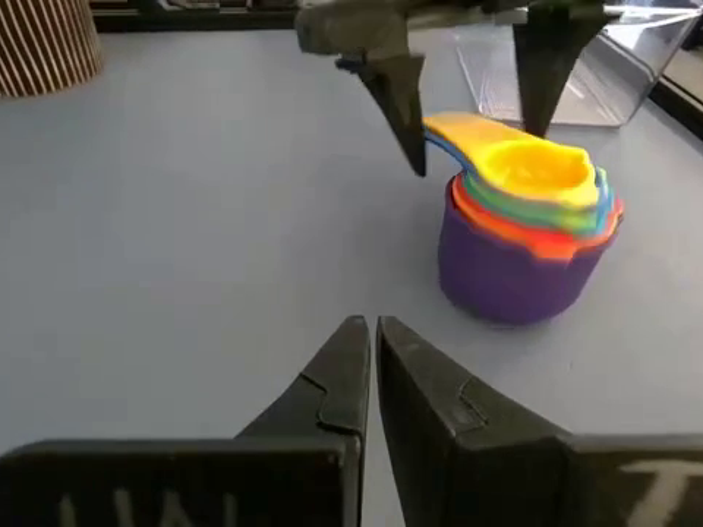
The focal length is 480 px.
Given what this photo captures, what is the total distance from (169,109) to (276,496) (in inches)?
18.45

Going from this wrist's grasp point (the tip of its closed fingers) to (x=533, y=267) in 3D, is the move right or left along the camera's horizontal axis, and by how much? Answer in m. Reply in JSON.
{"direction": "right", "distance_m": 0.075}

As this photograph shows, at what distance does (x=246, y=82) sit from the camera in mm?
488

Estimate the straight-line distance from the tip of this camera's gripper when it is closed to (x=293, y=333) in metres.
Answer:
0.15

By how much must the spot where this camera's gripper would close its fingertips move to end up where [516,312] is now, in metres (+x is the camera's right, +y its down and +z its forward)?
(0.076, 0.006, 0.137)

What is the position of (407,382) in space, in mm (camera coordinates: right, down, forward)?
(9, 19, 78)

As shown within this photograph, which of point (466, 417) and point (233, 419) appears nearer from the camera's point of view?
point (466, 417)

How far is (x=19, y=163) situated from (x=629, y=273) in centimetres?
44.4

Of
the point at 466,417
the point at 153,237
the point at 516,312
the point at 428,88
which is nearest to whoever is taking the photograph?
the point at 466,417

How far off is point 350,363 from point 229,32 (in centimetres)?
60.0

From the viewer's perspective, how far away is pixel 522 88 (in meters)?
0.28

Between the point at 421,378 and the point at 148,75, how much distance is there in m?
0.52

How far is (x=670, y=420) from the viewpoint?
0.21m

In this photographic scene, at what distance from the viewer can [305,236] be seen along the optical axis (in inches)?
12.40

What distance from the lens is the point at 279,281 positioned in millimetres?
282

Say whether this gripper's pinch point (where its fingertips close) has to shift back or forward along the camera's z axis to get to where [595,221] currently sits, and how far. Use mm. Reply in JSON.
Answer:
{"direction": "forward", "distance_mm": 100}

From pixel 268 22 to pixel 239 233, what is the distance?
40.4 centimetres

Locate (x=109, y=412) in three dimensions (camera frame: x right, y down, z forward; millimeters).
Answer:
(-111, 68, 214)

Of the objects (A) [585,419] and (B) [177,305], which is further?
(B) [177,305]

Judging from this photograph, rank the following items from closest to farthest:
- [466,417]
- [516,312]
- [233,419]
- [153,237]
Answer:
[466,417], [233,419], [516,312], [153,237]

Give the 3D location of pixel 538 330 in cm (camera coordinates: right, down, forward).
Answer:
(9.8, 3.5, 25.5)

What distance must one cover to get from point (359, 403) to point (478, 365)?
0.18 meters

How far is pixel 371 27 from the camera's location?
0.23m

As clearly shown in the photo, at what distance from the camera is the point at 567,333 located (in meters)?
0.25

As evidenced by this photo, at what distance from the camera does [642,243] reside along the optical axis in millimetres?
310

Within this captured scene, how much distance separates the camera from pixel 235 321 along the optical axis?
0.846ft
